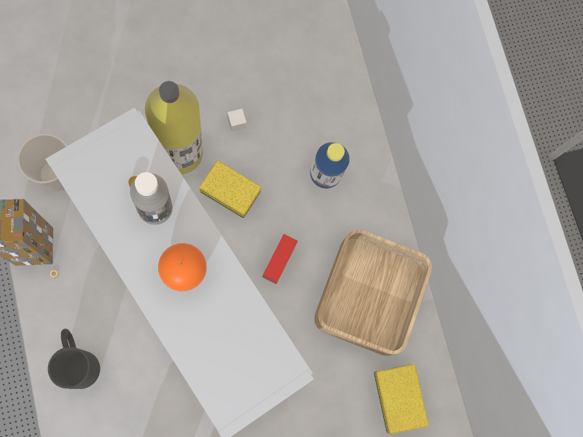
The depth at the bottle @ 151,198 is 1.06m.
In this photo, of the block @ 280,258 and the box @ 24,234, the one closer to the camera is the box.
From pixel 205,178 to the block @ 280,258 it is 0.21m.
